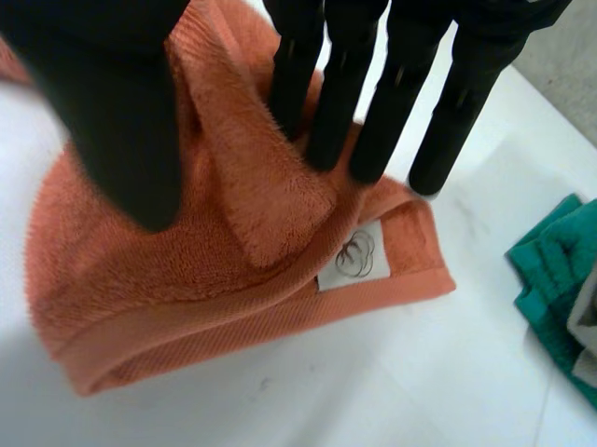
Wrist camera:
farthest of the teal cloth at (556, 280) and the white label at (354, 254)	teal cloth
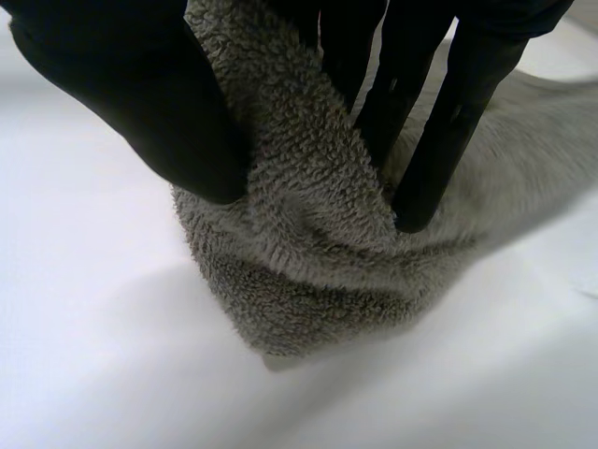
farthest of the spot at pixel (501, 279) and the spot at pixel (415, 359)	spot at pixel (501, 279)
